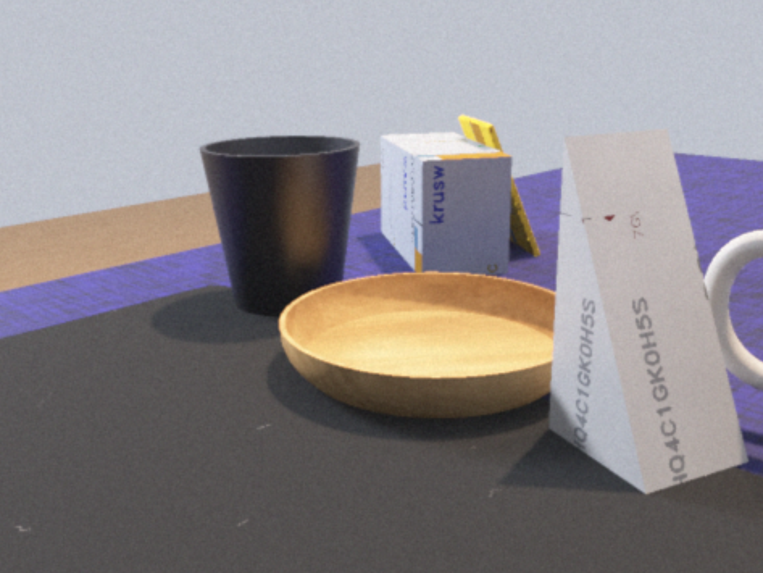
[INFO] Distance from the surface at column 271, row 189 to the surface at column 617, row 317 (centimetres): 20
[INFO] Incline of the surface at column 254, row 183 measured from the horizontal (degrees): 82
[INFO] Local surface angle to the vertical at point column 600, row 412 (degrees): 0
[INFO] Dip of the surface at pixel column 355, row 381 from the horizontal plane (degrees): 81
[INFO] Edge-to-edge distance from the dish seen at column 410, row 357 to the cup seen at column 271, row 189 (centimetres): 2
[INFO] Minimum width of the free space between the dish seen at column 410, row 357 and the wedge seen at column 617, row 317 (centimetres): 1
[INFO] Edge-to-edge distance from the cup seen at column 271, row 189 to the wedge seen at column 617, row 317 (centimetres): 16
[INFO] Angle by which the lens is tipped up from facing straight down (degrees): 73
